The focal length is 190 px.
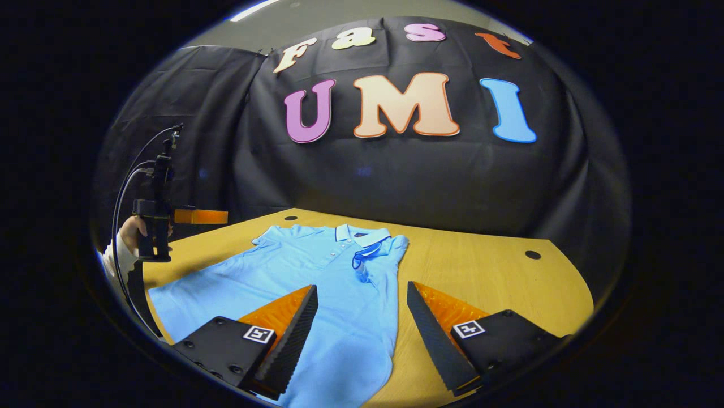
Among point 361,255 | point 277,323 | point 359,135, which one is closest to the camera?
point 277,323

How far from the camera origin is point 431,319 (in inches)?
3.21

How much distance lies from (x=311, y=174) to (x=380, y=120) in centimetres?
38.0

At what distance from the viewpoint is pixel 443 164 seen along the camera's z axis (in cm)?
52.5

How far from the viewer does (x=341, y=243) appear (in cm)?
47.8

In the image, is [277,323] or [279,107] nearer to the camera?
[277,323]

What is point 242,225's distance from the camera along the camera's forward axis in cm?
59.8

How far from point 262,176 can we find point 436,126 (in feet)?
2.845

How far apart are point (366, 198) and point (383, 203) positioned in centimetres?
6.9

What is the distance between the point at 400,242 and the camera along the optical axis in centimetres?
43.9

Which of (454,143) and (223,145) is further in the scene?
(223,145)

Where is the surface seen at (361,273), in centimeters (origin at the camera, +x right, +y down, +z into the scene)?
(-0.2, 13.2, 30.9)

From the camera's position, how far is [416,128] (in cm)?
52.8

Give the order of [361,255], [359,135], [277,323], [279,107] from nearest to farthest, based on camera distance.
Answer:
1. [277,323]
2. [361,255]
3. [359,135]
4. [279,107]

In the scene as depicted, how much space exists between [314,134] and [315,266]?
0.582 metres

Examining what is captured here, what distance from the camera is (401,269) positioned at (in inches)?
13.86

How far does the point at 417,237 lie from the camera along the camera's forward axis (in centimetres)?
52.0

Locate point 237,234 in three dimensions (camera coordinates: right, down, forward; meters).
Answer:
(-0.435, 0.099, 0.512)

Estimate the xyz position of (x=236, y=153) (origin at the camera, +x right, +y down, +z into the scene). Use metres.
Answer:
(-0.747, -0.369, 0.823)

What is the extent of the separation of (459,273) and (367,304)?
0.202 m

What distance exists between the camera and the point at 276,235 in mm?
513

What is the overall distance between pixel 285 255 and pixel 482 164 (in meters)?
0.642

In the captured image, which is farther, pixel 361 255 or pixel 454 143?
pixel 454 143
